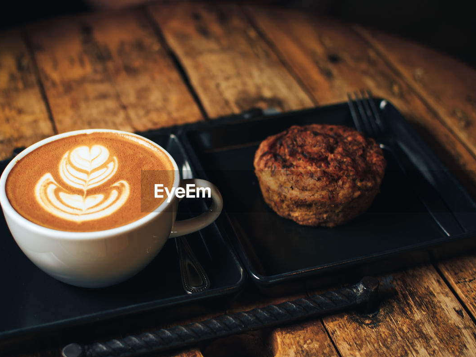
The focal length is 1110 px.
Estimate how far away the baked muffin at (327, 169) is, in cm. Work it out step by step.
Edges: (253, 165), (386, 165)
Physical span ≈ 8.8 cm
Apparent span = 386 − 253 = 133 px
Depth = focal length × physical span ÷ apparent span = 1110 × 8.8 ÷ 133 = 73.4 cm
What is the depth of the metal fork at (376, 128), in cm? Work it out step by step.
Edges: (352, 94), (449, 236)
Physical span ≈ 12.4 cm
Apparent span = √((449 − 352)² + (236 − 94)²) = 172 px
Depth = focal length × physical span ÷ apparent span = 1110 × 12.4 ÷ 172 = 80.0 cm
